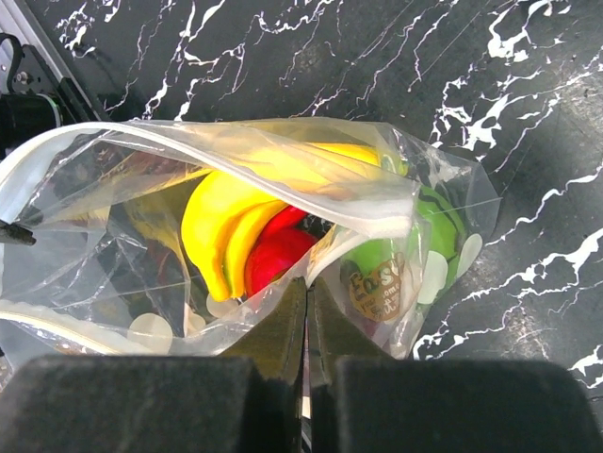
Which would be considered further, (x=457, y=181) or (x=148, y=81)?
(x=148, y=81)

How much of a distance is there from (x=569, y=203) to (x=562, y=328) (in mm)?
82

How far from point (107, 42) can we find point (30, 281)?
330mm

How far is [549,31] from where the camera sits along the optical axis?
233 millimetres

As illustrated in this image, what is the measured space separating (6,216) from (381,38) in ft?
0.815

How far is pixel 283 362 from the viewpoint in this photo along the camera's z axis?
2.91 inches

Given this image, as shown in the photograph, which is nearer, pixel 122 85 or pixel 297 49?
pixel 297 49

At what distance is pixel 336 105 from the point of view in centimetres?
31.2

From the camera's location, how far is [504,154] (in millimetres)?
258

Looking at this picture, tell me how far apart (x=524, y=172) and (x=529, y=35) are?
0.081 metres

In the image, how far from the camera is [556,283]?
0.255m

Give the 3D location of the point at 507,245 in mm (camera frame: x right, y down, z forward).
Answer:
(137, 13, 267)

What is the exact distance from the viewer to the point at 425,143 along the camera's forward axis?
0.282 m

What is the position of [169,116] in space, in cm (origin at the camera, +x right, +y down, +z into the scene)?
(-13.0, -10.8, 40.6)

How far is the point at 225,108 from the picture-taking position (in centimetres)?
36.8

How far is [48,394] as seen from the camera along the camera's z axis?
0.032 m

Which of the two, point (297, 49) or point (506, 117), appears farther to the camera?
point (297, 49)
